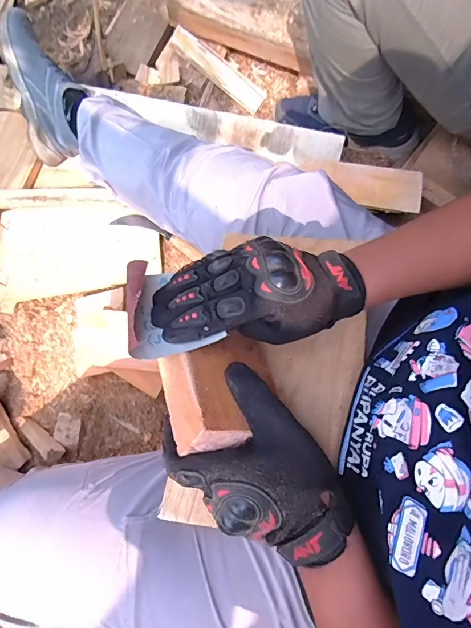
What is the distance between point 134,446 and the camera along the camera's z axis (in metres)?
0.723

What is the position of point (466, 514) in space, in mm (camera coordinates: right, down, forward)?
(147, 128, 258)

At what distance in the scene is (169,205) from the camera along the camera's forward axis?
25.69 inches

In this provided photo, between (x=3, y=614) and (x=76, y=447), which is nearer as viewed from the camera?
(x=3, y=614)

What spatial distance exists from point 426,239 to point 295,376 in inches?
7.24

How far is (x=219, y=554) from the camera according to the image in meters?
0.374

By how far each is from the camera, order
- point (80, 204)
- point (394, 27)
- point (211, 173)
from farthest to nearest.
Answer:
point (80, 204)
point (211, 173)
point (394, 27)

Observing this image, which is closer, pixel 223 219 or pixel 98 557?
pixel 98 557

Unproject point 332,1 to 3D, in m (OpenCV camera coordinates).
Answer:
(0.115, -0.370, 0.485)

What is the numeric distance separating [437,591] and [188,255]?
0.645 meters

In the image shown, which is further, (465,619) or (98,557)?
(98,557)

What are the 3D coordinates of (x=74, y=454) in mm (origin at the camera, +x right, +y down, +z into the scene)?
(-294, 257, 732)

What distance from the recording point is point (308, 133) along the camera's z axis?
2.574 ft

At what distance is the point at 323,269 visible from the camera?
0.366m

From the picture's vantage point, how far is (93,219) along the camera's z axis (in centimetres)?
80.0

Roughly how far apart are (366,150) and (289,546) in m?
0.750

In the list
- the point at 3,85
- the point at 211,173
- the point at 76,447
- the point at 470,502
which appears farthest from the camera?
the point at 3,85

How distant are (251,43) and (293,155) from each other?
0.265 m

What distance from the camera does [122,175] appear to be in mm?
714

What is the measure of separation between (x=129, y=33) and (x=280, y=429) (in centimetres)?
101.9

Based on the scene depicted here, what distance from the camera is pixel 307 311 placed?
1.137ft

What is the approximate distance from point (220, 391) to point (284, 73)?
2.766ft

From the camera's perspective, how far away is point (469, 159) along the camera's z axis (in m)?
0.727
